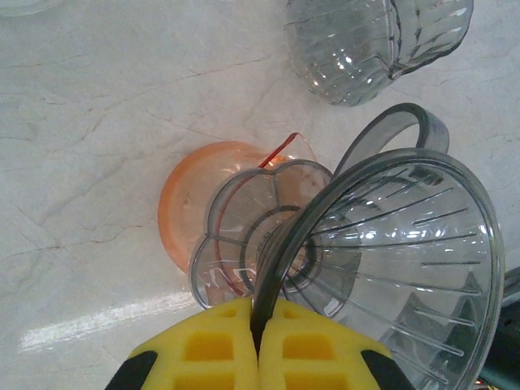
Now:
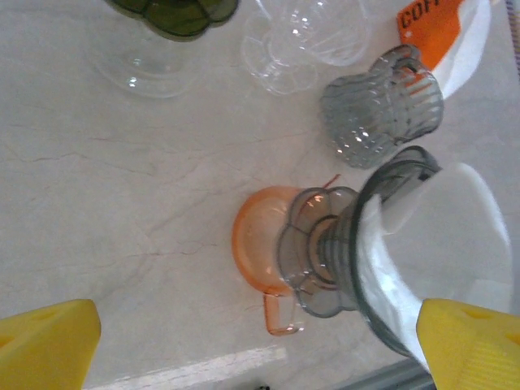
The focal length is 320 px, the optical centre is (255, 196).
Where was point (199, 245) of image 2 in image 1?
[117, 229]
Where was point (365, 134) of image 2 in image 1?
[348, 60]
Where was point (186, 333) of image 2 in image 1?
[111, 335]
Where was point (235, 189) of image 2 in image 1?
[163, 149]
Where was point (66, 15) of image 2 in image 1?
out of view
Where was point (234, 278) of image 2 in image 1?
[170, 264]
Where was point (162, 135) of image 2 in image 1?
[38, 77]
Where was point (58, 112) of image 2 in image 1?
out of view
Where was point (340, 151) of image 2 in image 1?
[315, 83]
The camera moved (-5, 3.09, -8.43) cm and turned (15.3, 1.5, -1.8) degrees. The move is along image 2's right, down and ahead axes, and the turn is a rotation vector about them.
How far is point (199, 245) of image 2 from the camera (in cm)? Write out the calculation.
Match in image 1: (117, 229)
Lens distortion: small
Without the rotation = (117, 229) rotated by (-15.3, -1.5, 1.8) degrees = (95, 316)
Shift in x = 95 - 199 = -104 px
Pixels from centre = 95 - 255 = -160 px
Depth = (focal length · move right - pixels from centre · move ahead) / shift = (320 · (-5) - (-160) · (-8.43)) / (-104) = (-1600 - 1348.8) / (-104) = -2948.8 / (-104) = 28.4 cm
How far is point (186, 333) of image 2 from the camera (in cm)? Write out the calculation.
Match in image 1: (111, 335)
Lens distortion: small
Without the rotation = (111, 335) rotated by (-15.3, -1.5, 1.8) degrees = (68, 450)
Shift in x = 68 - 186 = -118 px
Pixels from centre = 68 - 255 = -187 px
Depth = (focal length · move right - pixels from centre · move ahead) / shift = (320 · (-5) - (-187) · (-8.43)) / (-118) = (-1600 - 1576.41) / (-118) = -3176.41 / (-118) = 26.9 cm
